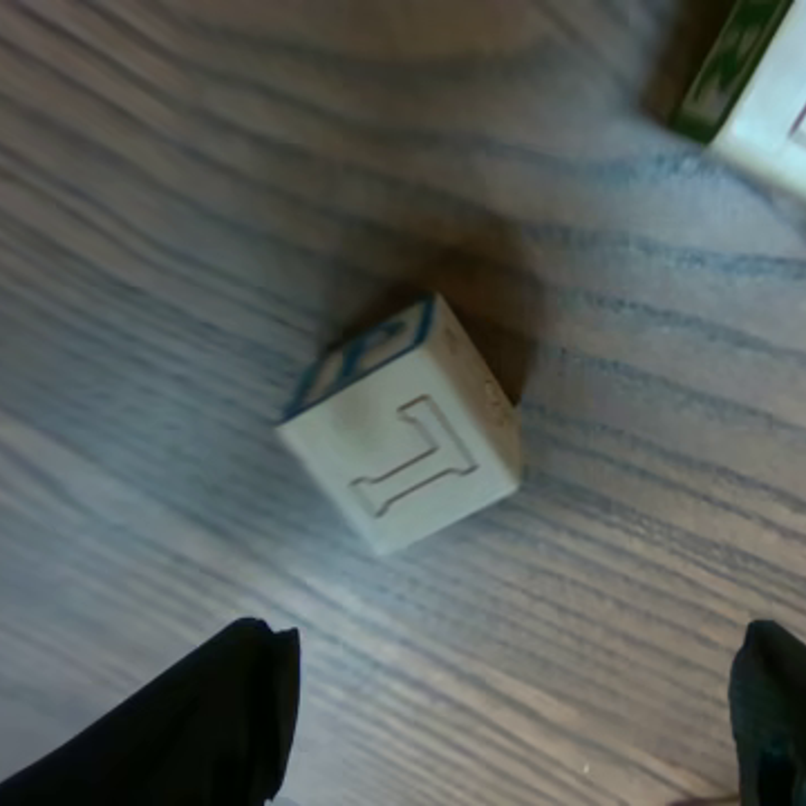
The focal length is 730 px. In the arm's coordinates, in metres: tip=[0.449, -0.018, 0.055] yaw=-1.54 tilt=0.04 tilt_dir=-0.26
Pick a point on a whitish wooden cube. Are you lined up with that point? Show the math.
Whitish wooden cube: pixel (399, 428)
Where the gripper would land: (481, 523)
Gap right in the picture: about -0.013 m
Gap up in the picture: about 0.018 m
Picture right, in the arm's axes = (cos(yaw), sin(yaw)) = (cos(-1.54), sin(-1.54)) = (0.031, -1.000)
Picture up, in the arm's axes = (-sin(yaw), cos(yaw)) = (1.000, 0.031)
Move = gap right * picture right + gap up * picture up = -0.013 * (0.031, -1.000) + 0.018 * (1.000, 0.031) = (0.018, 0.014) m
Target = tip + move = (0.449, -0.018) + (0.018, 0.014) = (0.467, -0.004) m
Length of the move = sqrt(0.018^2 + 0.014^2) = 0.023 m
Lined up (within 0.02 m)? 0.023 >= 0.02, so no
